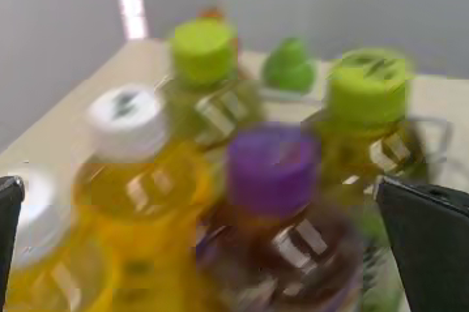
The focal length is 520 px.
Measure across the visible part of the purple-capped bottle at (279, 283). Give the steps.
Physical size ≈ 5.4 cm
Edges: (209, 279), (360, 289)
Size in the image = √((360 - 209)² + (289 - 279)²) = 151 px
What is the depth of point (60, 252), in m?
0.18
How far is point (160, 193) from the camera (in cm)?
20.5
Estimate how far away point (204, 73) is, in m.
0.22
